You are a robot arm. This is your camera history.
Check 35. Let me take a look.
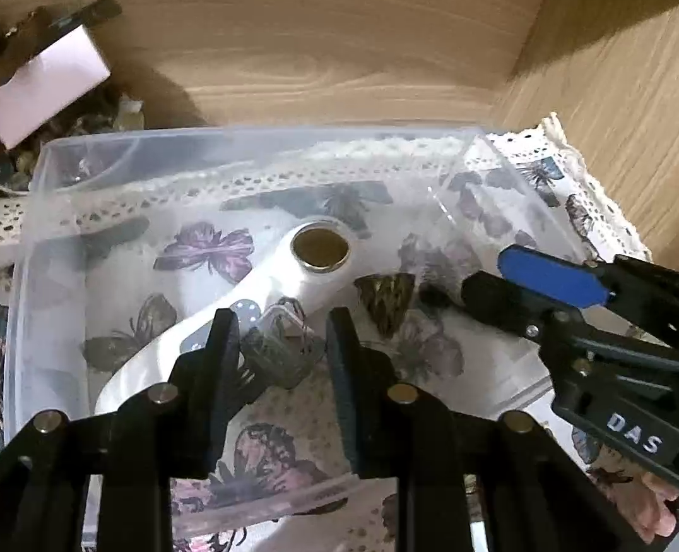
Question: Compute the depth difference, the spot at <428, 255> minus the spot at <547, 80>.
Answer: -0.095 m

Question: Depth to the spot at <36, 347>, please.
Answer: 0.097 m

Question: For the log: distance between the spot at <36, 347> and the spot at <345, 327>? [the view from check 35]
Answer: 0.100 m

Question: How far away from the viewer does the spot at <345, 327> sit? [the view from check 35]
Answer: 0.112 m

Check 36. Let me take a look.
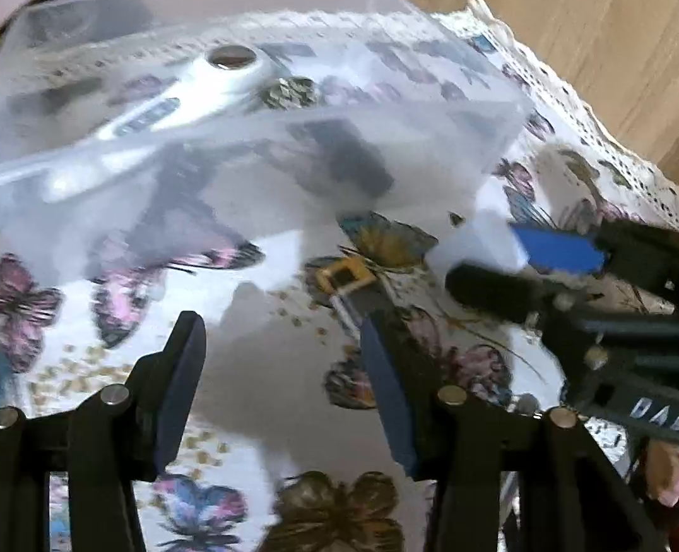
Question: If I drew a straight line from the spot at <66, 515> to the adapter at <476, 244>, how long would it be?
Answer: 0.188 m

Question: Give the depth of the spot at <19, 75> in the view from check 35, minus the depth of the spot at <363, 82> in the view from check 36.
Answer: -0.156 m

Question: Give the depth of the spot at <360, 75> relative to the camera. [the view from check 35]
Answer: 0.317 m

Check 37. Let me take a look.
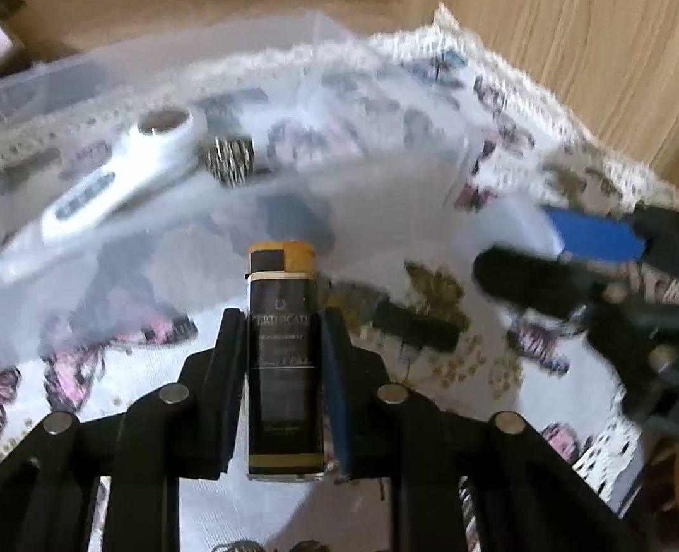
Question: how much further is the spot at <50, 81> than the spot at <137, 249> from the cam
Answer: 0.050 m

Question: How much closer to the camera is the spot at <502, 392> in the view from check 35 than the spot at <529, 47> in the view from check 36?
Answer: 0.127 m

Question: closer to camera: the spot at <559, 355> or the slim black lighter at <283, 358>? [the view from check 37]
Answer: the slim black lighter at <283, 358>

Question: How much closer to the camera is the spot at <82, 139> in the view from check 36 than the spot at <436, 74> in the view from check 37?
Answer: 0.175 m

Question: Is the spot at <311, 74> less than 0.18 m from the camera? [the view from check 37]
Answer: no

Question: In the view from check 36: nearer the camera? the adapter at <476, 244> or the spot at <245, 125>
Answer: the spot at <245, 125>

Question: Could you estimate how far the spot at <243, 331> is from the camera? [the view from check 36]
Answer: 0.155 m

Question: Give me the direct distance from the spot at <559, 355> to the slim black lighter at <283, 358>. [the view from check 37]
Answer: 0.164 m

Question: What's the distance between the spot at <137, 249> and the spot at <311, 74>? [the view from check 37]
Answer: 0.228 m

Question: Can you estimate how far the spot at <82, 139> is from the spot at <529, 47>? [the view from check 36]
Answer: 0.434 m

